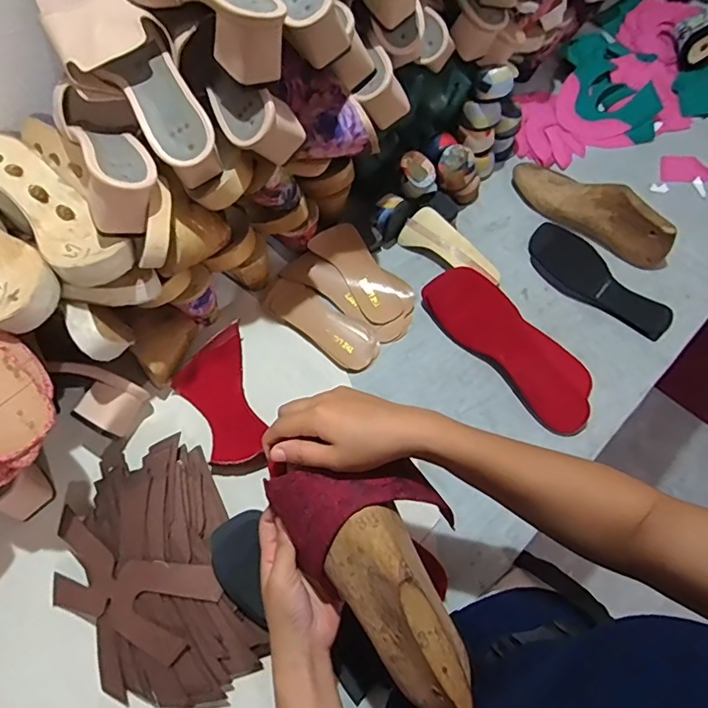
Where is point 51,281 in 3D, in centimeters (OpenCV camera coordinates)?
(-28.2, -6.8, 47.9)

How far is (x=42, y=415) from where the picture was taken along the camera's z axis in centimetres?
44.9

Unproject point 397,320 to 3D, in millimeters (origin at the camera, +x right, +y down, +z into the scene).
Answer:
(58, -44, 684)

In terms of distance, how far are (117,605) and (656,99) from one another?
1038mm

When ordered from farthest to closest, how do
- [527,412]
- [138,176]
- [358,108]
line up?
[527,412]
[358,108]
[138,176]

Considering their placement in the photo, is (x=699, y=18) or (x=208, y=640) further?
(x=699, y=18)

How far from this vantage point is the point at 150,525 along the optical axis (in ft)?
1.667

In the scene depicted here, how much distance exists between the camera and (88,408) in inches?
22.13

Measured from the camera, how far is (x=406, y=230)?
2.415 feet

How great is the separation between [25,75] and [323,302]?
15.97 inches

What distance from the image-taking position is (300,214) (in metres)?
0.631

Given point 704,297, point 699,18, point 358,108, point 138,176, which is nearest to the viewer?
point 138,176

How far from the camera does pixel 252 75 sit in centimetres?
45.0

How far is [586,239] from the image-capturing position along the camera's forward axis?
2.441 feet

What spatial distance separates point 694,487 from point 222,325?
1354mm

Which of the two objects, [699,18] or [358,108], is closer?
[358,108]

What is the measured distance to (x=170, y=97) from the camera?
1.577 ft

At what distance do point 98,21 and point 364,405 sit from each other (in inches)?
16.79

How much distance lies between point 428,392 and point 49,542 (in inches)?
17.94

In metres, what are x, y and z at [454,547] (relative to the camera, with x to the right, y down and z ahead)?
(0.107, 0.207, 0.551)

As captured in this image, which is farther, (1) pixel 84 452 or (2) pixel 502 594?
(1) pixel 84 452

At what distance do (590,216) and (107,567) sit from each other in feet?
2.398

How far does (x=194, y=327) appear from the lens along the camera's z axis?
65.0 centimetres
